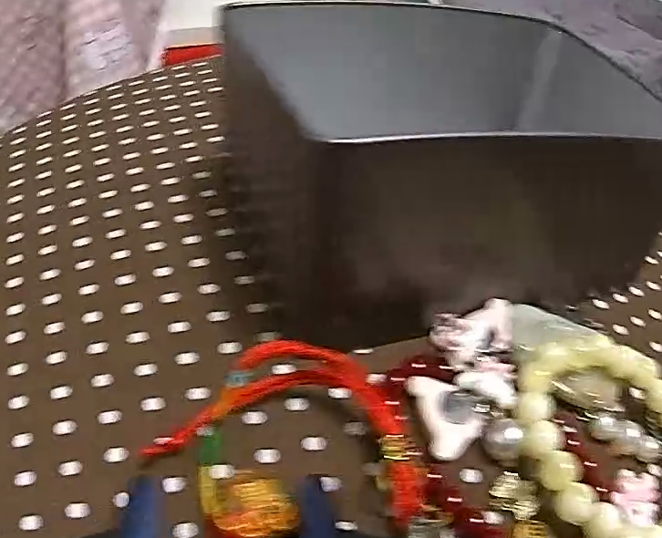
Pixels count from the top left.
Q1. closer to camera: pixel column 470, row 69 or pixel column 491, row 5?
Options: pixel column 470, row 69 | pixel column 491, row 5
A1. pixel column 470, row 69

Q2. From this vantage point, how far off is pixel column 105, row 427?
Options: 54 millimeters | 125 millimeters | 36 millimeters | 82 millimeters
A2. 125 millimeters

Q3. Length of the straight line joining pixel column 36, row 408 and pixel column 249, row 510?
Options: 17 millimeters | 32 millimeters | 61 millimeters
A3. 61 millimeters

Q4. I want to know how far pixel column 36, row 408 is from the camera.
Options: 125 millimeters | 181 millimeters | 86 millimeters
A4. 125 millimeters

